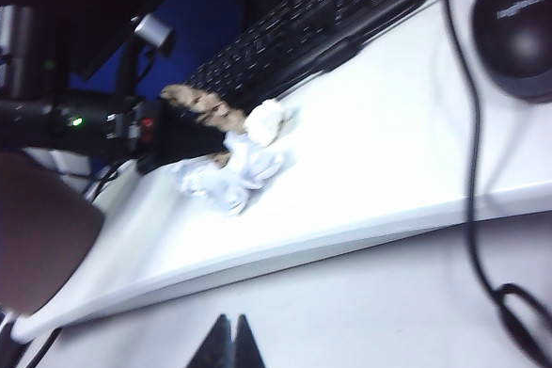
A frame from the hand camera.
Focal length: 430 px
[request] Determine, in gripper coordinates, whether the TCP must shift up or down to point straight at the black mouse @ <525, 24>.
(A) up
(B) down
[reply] (A) up
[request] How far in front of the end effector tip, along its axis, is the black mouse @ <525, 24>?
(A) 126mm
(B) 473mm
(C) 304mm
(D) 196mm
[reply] (A) 126mm
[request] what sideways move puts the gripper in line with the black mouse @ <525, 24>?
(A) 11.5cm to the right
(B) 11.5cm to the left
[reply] (A) 11.5cm to the right
